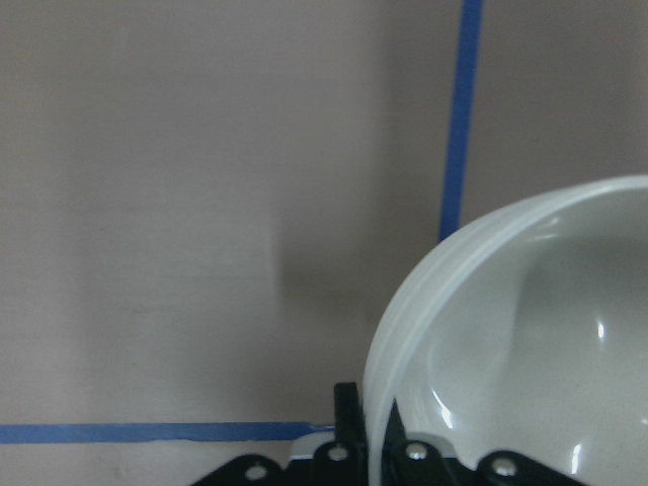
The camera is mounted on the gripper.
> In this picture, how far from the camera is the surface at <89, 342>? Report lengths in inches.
9.7 inches
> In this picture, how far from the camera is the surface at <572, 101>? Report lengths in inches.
9.5 inches
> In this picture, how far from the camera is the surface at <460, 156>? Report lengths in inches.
9.5 inches
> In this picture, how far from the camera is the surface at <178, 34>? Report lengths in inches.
8.8 inches
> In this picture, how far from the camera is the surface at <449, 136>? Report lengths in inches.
9.5 inches
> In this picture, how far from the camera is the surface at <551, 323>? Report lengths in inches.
7.7 inches
